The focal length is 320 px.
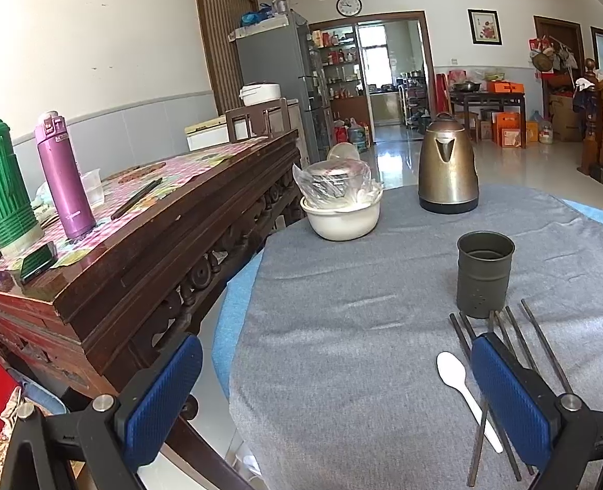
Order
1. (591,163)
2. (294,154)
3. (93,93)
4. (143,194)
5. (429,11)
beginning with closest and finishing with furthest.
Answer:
(143,194) → (294,154) → (93,93) → (591,163) → (429,11)

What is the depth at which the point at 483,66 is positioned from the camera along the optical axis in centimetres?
355.7

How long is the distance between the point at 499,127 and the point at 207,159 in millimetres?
4043

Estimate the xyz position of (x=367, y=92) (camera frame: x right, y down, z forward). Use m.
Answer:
(0.941, -2.277, 4.268)

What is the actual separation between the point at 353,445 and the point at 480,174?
3.00 metres

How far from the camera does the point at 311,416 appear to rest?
31.9cm

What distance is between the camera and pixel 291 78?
2760 millimetres

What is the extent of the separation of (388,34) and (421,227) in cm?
458.9

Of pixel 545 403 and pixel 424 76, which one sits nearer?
pixel 545 403

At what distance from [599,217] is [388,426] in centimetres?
68.9

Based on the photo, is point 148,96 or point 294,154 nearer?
point 294,154

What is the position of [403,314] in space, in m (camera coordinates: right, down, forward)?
(0.146, 0.100, 0.433)

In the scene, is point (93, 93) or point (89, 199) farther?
point (93, 93)

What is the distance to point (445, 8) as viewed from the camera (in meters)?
3.27

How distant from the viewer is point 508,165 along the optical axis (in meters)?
2.72

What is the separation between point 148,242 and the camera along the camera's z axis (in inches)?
16.29

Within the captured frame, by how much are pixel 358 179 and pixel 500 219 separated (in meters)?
0.33

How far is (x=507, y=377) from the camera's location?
7.6 cm

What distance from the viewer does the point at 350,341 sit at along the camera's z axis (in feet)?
1.34

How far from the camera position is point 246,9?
2948 millimetres

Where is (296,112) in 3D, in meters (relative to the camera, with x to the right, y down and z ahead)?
(-0.059, -1.157, 2.616)

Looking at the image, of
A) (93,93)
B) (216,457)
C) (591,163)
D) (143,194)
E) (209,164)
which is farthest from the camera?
(591,163)

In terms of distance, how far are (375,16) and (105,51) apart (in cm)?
388.1
